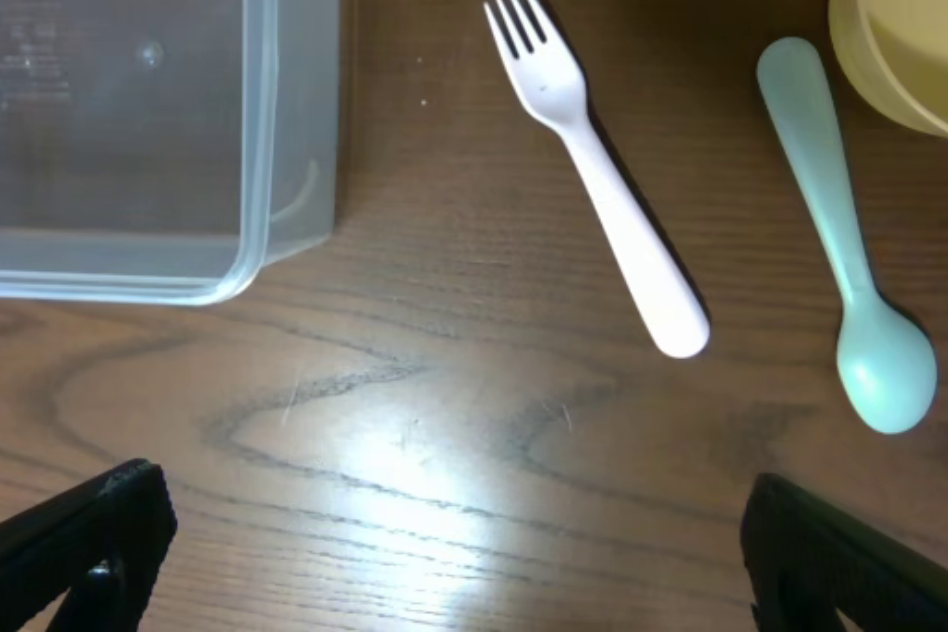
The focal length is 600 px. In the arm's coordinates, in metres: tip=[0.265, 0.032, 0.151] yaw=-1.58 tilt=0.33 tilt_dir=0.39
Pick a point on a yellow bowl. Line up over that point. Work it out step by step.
Yellow bowl: at (935, 24)
Where the gripper would land: (500, 331)
Error right in the picture ≈ 0.156 m
Error up in the picture ≈ 0.119 m
Picture right, in the arm's axes = (cos(yaw), sin(yaw)) = (cos(-1.58), sin(-1.58)) = (-0.009, -1.000)
Picture up, in the arm's axes = (-sin(yaw), cos(yaw)) = (1.000, -0.009)
Move = error right * picture right + error up * picture up = 0.156 * (-0.009, -1.000) + 0.119 * (1.000, -0.009) = (0.118, -0.157) m
Goal = tip + move = (0.265, 0.032) + (0.118, -0.157) = (0.383, -0.125) m
Length of the move = sqrt(0.118^2 + (-0.157)^2) = 0.196 m
Lined up before moving (within 0.02 m)? 0.196 >= 0.02, so no
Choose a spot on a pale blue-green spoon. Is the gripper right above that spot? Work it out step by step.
Pale blue-green spoon: at (886, 352)
Where the gripper would land: (500, 331)
Error right in the picture ≈ 0.149 m
Error up in the picture ≈ -0.002 m
Picture right, in the arm's axes = (cos(yaw), sin(yaw)) = (cos(-1.58), sin(-1.58)) = (-0.009, -1.000)
Picture up, in the arm's axes = (-sin(yaw), cos(yaw)) = (1.000, -0.009)
Move = error right * picture right + error up * picture up = 0.149 * (-0.009, -1.000) + (-0.002) * (1.000, -0.009) = (-0.003, -0.149) m
Goal = tip + move = (0.265, 0.032) + (-0.003, -0.149) = (0.262, -0.117) m
Length of the move = sqrt((-0.003)^2 + (-0.149)^2) = 0.149 m
Lined up (within 0.02 m)? 0.149 >= 0.02, so no
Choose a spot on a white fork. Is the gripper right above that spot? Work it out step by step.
White fork: at (546, 71)
Where the gripper would land: (500, 331)
Error right in the picture ≈ 0.016 m
Error up in the picture ≈ 0.106 m
Picture right, in the arm's axes = (cos(yaw), sin(yaw)) = (cos(-1.58), sin(-1.58)) = (-0.009, -1.000)
Picture up, in the arm's axes = (-sin(yaw), cos(yaw)) = (1.000, -0.009)
Move = error right * picture right + error up * picture up = 0.016 * (-0.009, -1.000) + 0.106 * (1.000, -0.009) = (0.106, -0.017) m
Goal = tip + move = (0.265, 0.032) + (0.106, -0.017) = (0.371, 0.015) m
Length of the move = sqrt(0.106^2 + (-0.017)^2) = 0.107 m
Lined up (within 0.02 m)? 0.107 >= 0.02, so no
